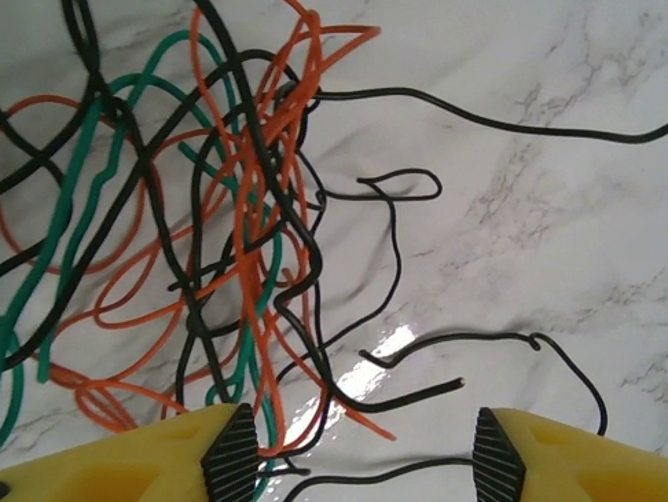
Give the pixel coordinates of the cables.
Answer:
[252, 216]

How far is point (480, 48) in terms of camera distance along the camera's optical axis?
0.754 feet

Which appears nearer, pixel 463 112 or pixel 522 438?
pixel 522 438

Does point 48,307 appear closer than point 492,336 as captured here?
Yes

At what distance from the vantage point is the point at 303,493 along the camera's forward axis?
0.663 ft

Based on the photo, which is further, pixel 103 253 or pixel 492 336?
pixel 492 336

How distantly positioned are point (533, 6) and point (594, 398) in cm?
19.2

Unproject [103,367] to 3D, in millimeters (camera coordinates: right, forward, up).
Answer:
(-74, 174, -38)

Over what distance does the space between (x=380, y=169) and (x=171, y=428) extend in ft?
0.490

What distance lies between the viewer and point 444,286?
0.225m

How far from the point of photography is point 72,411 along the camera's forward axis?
171 mm

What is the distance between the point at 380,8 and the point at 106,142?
0.374 ft

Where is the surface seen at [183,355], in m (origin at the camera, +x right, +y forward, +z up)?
(-0.051, 0.182, -0.035)

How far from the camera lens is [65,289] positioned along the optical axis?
0.546 feet

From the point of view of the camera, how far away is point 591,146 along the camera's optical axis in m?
0.258

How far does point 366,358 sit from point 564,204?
0.406 feet

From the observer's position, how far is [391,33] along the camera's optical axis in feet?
0.697

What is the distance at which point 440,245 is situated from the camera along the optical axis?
22.4 centimetres
